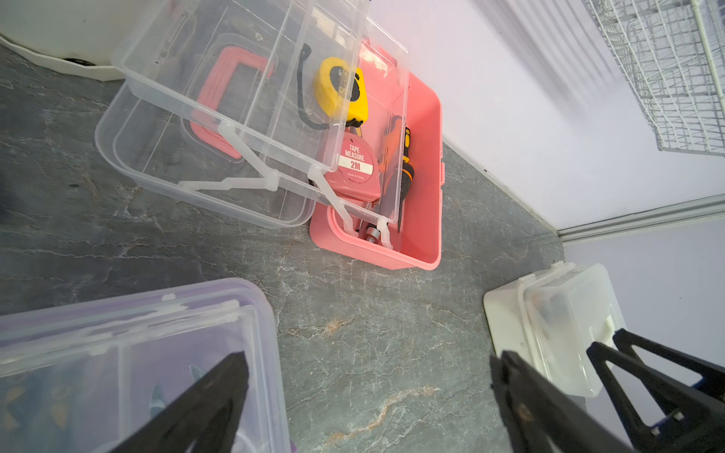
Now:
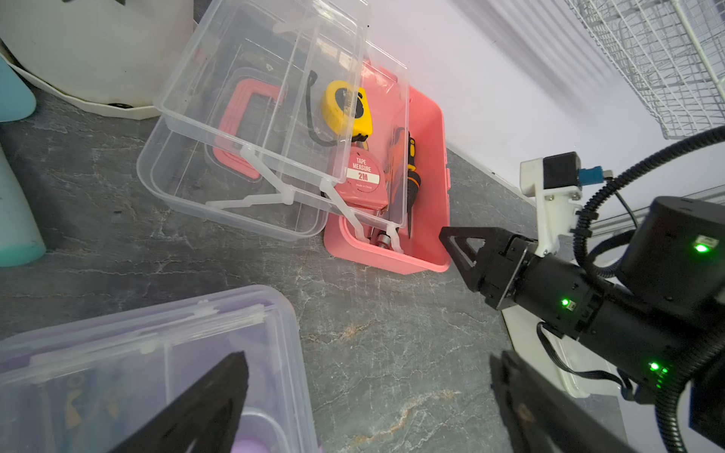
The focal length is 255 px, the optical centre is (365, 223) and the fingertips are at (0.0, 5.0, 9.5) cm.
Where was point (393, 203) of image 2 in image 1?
[385, 195]
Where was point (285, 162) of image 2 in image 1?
[270, 144]
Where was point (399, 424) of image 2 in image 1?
[377, 420]
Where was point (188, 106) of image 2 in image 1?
[161, 70]
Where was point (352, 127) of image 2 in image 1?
[346, 110]
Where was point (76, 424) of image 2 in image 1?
[11, 428]
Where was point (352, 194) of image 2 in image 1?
[342, 183]
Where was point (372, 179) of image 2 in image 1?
[364, 168]
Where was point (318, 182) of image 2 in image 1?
[307, 169]
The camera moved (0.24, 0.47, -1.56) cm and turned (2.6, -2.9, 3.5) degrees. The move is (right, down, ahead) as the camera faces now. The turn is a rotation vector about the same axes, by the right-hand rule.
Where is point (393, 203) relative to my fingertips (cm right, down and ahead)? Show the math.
Match in image 1: (385, 195)
Lens distortion: small
Without the rotation = (385, 195) rotated by (-2.6, 2.9, -3.5) degrees = (397, 205)
Disparity in x = 397 − 393 = 4 px, too small to triangulate
Depth by eye ≈ 27.6 cm
Right of the camera ≈ 3.0 cm
Down from the camera ≈ -2.0 cm
From the fingertips = (right, down, depth) − fingertips = (3.0, -2.0, 27.6) − (0.0, 5.0, 9.5) = (3.0, -7.0, 18.1) cm
Would the fingertips close on that exact spot? no
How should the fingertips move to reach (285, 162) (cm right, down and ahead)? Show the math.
Match in image 1: (270, 144)
Lens distortion: small
Without the rotation = (270, 144) rotated by (-2.6, 2.9, -3.5) degrees = (281, 163)
Disparity in x = 281 − 285 = -4 px, too small to triangulate
Depth by eye ≈ 18.0 cm
Right of the camera ≈ -5.6 cm
Down from the camera ≈ -4.0 cm
From the fingertips = (right, down, depth) − fingertips = (-5.6, -4.0, 18.0) − (0.0, 5.0, 9.5) = (-5.6, -9.0, 8.5) cm
Would the fingertips close on that exact spot? no
